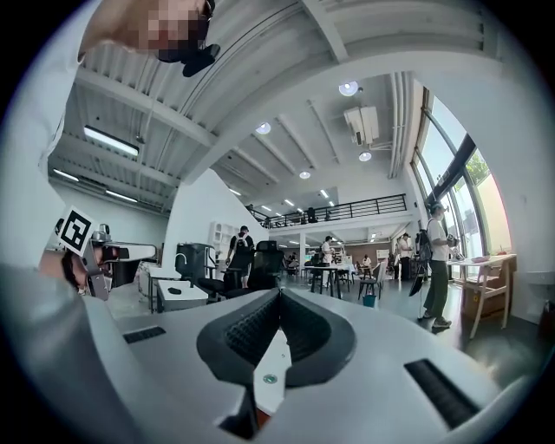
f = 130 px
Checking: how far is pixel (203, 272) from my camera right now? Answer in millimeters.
Estimated at 2290 mm.
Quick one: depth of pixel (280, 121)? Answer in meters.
The camera is 4.557 m from pixel (280, 121).
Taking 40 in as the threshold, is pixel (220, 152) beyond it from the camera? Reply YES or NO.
YES
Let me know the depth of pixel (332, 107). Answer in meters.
Estimated at 3.694 m.
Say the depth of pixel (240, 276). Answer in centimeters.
Depth: 180.2 cm.
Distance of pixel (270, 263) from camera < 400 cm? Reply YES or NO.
YES
